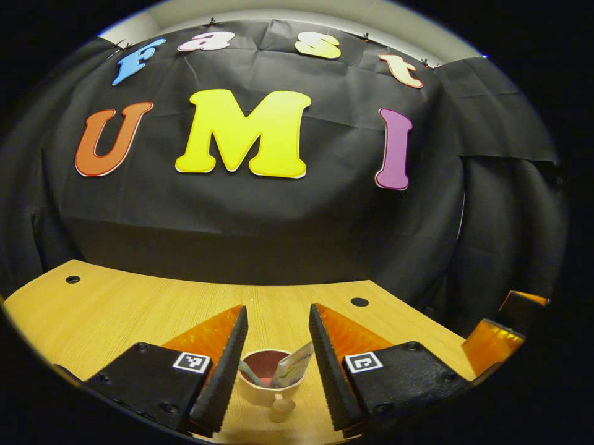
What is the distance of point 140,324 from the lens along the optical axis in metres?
0.238

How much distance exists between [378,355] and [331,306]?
1.397ft

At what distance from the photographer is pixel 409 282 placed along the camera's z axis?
0.668 m

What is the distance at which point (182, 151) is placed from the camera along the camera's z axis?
1.361 feet

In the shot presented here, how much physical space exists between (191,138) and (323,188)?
0.383 meters

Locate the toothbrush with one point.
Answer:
(249,372)

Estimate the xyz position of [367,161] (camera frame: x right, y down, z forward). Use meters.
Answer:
(0.208, -0.202, 0.530)

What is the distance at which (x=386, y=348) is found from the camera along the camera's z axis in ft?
0.214

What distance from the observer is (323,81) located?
46.9cm

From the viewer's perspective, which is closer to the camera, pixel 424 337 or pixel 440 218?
pixel 424 337

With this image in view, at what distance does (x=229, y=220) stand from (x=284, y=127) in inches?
12.48

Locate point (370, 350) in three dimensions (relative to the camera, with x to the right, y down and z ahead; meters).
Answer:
(0.038, 0.070, 0.073)

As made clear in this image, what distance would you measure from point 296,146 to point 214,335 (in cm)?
50.1

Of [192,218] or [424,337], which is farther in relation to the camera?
[192,218]

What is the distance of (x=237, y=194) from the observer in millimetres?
470

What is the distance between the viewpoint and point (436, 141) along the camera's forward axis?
57.6cm

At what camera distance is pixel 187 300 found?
0.373m

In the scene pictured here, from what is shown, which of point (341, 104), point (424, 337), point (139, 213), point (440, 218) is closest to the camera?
point (424, 337)
